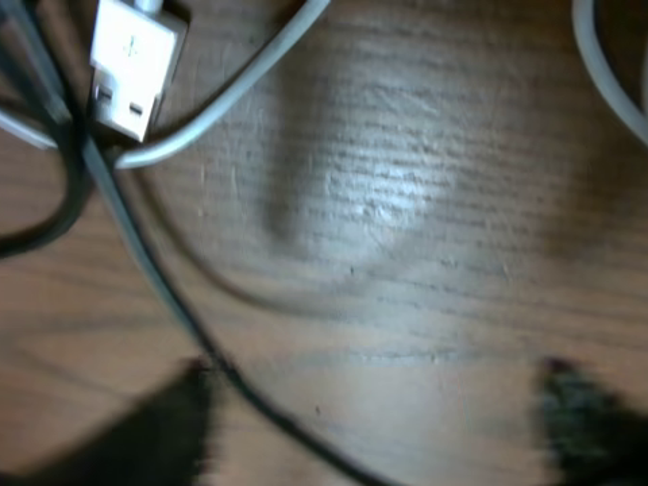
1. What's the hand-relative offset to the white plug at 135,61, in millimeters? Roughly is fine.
Left by 45 millimetres, up by 68 millimetres, forward by 20 millimetres
